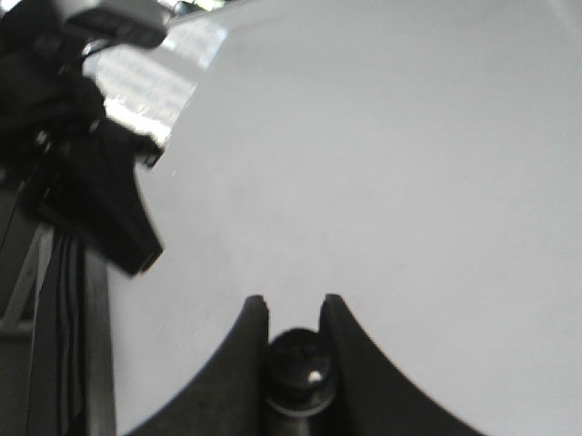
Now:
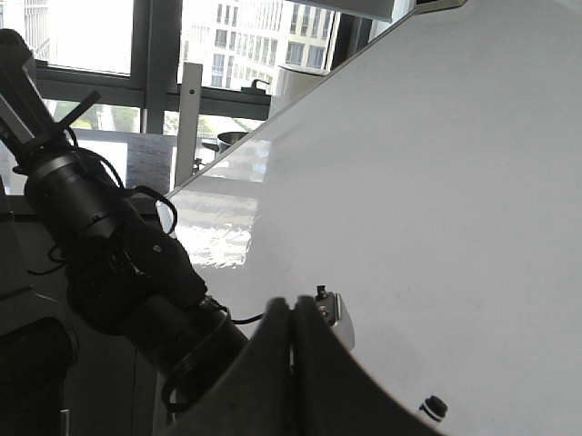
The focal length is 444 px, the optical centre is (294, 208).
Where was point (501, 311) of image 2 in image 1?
[424, 282]
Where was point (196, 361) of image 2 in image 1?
moved
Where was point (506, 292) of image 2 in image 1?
[434, 266]
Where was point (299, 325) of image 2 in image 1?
on the gripper
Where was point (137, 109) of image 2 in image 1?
out of view
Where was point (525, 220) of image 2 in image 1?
[474, 202]
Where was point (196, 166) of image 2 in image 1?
hidden
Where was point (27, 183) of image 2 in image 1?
moved
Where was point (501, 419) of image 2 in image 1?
hidden
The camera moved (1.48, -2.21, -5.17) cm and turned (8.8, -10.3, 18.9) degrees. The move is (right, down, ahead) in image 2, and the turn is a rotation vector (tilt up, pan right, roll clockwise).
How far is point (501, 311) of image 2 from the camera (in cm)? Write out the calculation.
Same point in image 1: (424, 282)
Lens distortion: small
Without the rotation = (424, 282) rotated by (-8.8, 10.3, -18.9) degrees = (553, 296)
Disparity in x = 553 − 501 = 52 px
Pixels from centre = 553 − 294 = 259 px
Depth = (focal length × move right − pixels from centre × move ahead) / disparity = (444 × 1.48 − 259 × (-5.17)) / 52 = (657.12 − (-1339.03)) / 52 = 1996.15 / 52 = 38.4 cm
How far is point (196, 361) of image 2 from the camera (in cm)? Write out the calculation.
Same point in image 1: it moved, so can't triangulate
Estimated depth ≈ 28.7 cm
